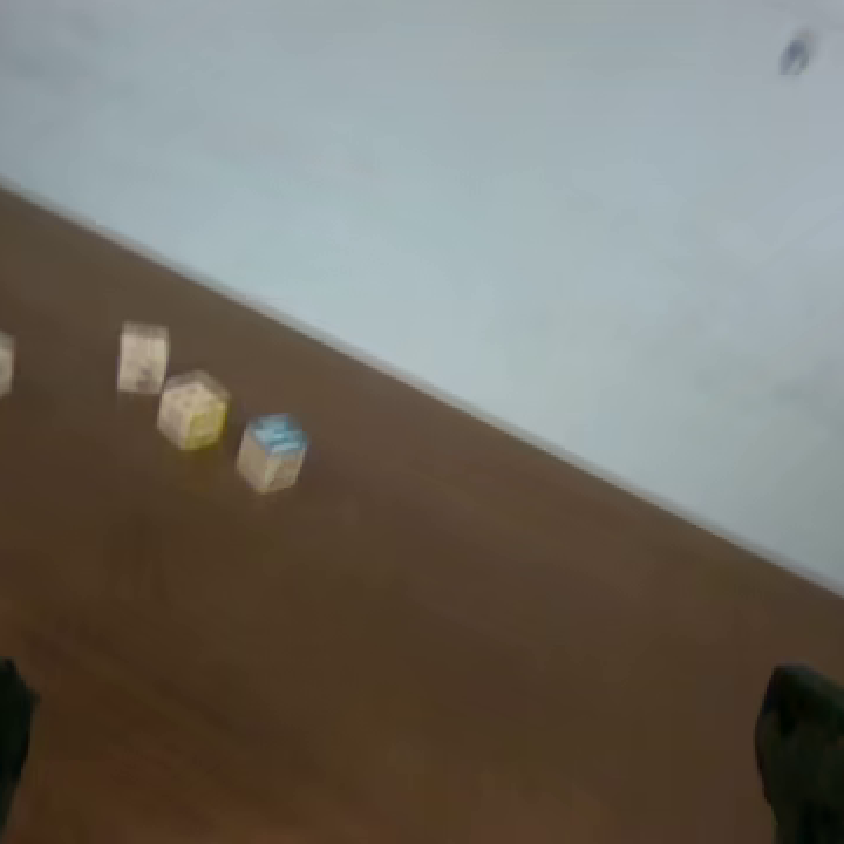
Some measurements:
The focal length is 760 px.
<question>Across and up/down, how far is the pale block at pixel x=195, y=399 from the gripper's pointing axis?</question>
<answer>12.8 cm left, 12.1 cm down</answer>
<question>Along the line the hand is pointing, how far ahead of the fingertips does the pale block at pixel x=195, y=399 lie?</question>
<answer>38.0 cm</answer>
